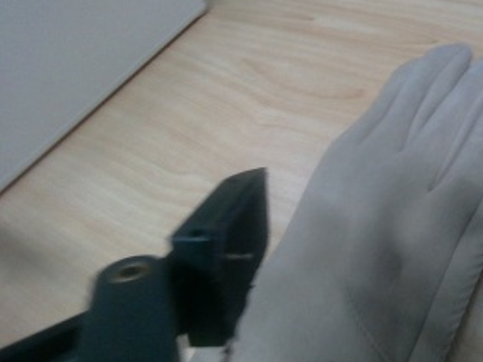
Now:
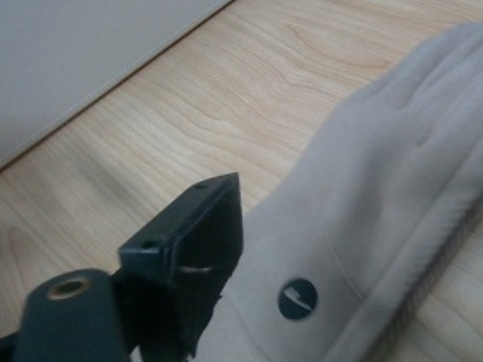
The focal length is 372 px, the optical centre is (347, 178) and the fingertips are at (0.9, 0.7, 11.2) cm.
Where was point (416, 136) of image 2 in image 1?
[425, 179]
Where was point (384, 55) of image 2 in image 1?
[356, 83]
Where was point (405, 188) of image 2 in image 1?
[424, 240]
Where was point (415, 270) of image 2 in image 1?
[450, 328]
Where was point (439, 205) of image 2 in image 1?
[462, 252]
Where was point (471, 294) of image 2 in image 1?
out of view
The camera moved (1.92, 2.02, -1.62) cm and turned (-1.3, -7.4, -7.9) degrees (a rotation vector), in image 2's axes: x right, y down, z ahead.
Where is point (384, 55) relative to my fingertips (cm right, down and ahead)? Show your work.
Same point in image 1: (356, 83)
Lens distortion: small
With the camera's turn undone = (356, 83) rotated by (1.3, 7.4, 7.9) degrees = (418, 78)
Disparity in x = 418 − 384 = 34 px
Pixels from centre = 418 − 347 = 71 px
Depth = (focal length × move right − pixels from centre × move ahead) ÷ disparity = (372 × 1.92 − 71 × (-1.62)) ÷ 34 = (714.24 − (-115.02)) ÷ 34 = 829.26 ÷ 34 = 24.4 cm
Right of the camera = (x − centre x) × depth ÷ focal length = (384 − 347) × 24.4 ÷ 372 = 2.4 cm
Down from the camera = (y − centre y) × depth ÷ focal length = (55 − 178) × 24.4 ÷ 372 = -8.1 cm
Offset = (right, down, depth) − fingertips = (2.4, -8.1, 24.4) − (0.9, 0.7, 11.2) = (1.5, -8.8, 13.2) cm
Between the fingers? no
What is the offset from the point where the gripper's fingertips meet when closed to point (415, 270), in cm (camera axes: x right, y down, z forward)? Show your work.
Same point in image 1: (450, 328)
Lens distortion: small
With the camera's turn undone = (450, 328) rotated by (1.3, 7.4, 7.9) degrees = (480, 341)
Disparity in y = 341 − 270 = 71 px
Pixels from centre = 341 − 178 = 163 px
Depth = (focal length × move down − pixels from centre × move ahead) ÷ disparity = (372 × 2.02 − 163 × (-1.62)) ÷ 71 = (751.44 − (-264.06)) ÷ 71 = 1015.5 ÷ 71 = 14.3 cm
Right of the camera = (x − centre x) × depth ÷ focal length = (415 − 347) × 14.3 ÷ 372 = 2.6 cm
Down from the camera = (y − centre y) × depth ÷ focal length = (270 − 178) × 14.3 ÷ 372 = 3.5 cm
Offset = (right, down, depth) − fingertips = (2.6, 3.5, 14.3) − (0.9, 0.7, 11.2) = (1.7, 2.8, 3.1) cm
Between the fingers? no
